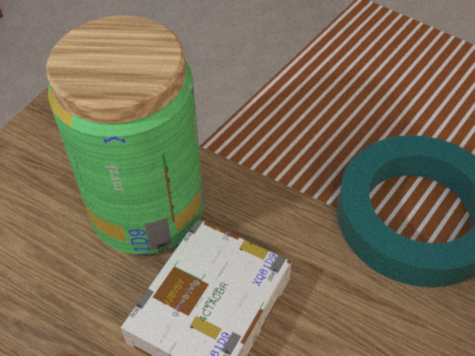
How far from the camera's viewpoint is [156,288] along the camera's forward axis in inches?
15.63

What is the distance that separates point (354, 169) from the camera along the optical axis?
0.46m

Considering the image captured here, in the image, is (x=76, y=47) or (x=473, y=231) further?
(x=473, y=231)

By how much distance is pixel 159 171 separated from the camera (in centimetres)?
37.2

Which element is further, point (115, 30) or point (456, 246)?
point (456, 246)

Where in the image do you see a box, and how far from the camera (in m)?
[208,297], 0.393 m

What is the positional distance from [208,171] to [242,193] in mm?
34

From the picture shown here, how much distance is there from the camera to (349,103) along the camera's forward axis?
0.53 metres

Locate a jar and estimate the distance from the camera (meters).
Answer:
(129, 130), 0.340 meters

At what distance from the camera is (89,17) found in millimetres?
2005

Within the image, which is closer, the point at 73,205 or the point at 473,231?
the point at 473,231

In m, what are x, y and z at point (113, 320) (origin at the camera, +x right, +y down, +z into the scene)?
(-0.080, 0.092, 0.411)

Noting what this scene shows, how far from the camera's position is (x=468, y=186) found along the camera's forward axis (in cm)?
45.3

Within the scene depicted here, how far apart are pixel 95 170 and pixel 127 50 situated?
7.2cm

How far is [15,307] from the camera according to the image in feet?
1.37

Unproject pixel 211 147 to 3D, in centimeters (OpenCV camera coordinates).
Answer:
(-2.1, -2.5, 50.6)

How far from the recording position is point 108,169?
0.36 meters

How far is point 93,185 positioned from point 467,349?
253 mm

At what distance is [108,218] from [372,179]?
190mm
